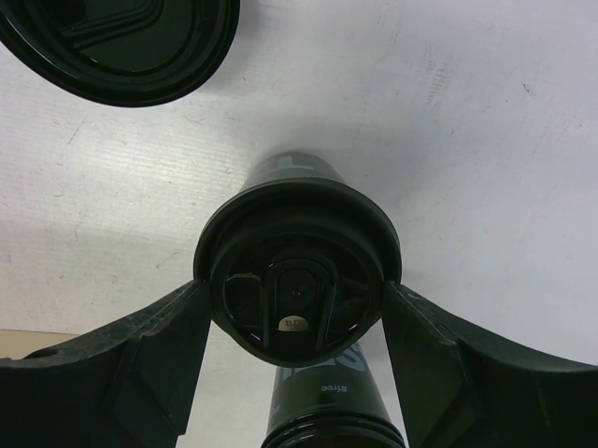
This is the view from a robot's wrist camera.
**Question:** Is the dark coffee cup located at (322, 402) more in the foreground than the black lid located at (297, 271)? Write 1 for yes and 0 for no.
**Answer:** 0

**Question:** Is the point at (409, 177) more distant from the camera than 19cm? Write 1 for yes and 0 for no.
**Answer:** 1

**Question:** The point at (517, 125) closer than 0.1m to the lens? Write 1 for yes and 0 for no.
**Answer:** 0

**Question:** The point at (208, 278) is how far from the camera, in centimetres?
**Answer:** 14.5cm.

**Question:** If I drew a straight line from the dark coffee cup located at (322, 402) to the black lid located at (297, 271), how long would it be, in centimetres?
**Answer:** That's roughly 11.2cm.

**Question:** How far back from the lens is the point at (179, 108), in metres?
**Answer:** Looks like 0.215m.

